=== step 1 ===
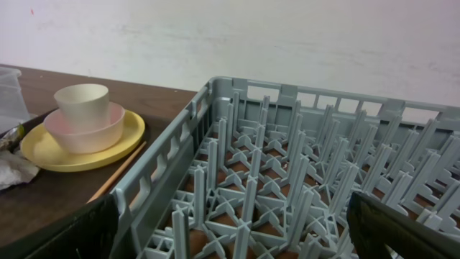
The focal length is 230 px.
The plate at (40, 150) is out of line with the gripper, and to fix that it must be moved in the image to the right.
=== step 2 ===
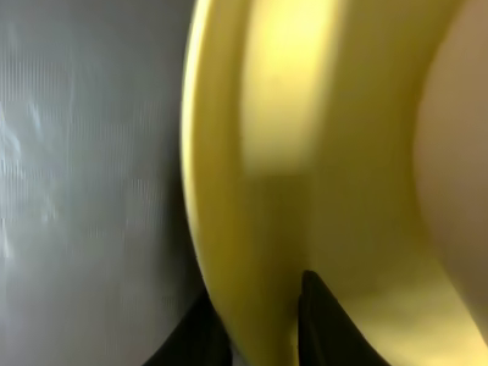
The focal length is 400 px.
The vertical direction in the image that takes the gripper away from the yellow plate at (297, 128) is down.
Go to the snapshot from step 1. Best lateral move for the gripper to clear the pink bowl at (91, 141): right.
